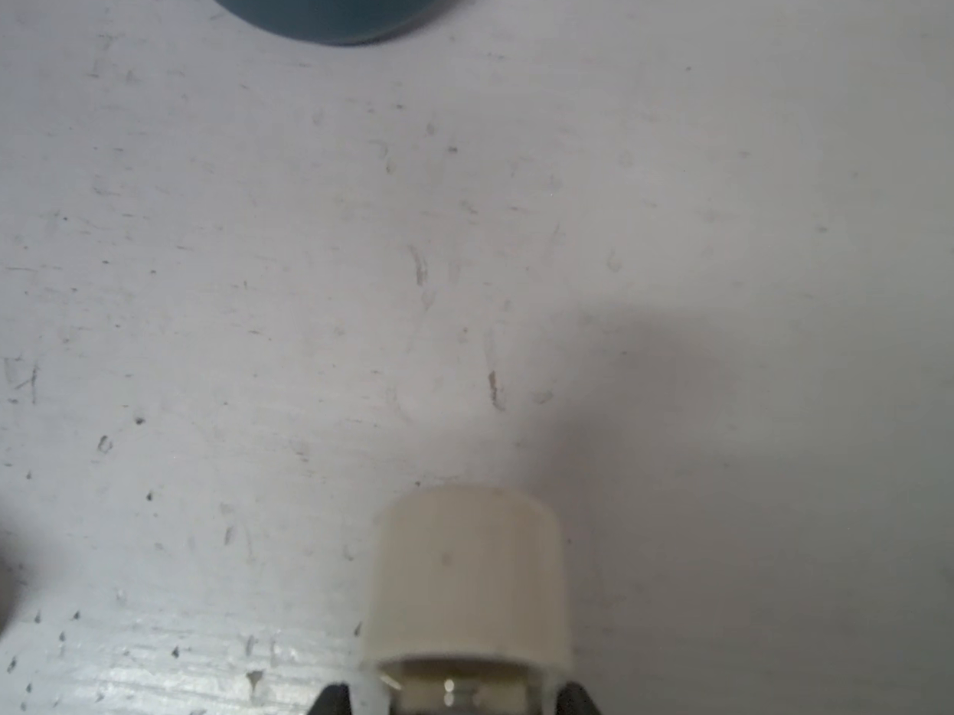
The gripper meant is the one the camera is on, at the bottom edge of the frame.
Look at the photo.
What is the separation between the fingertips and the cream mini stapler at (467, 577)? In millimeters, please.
58
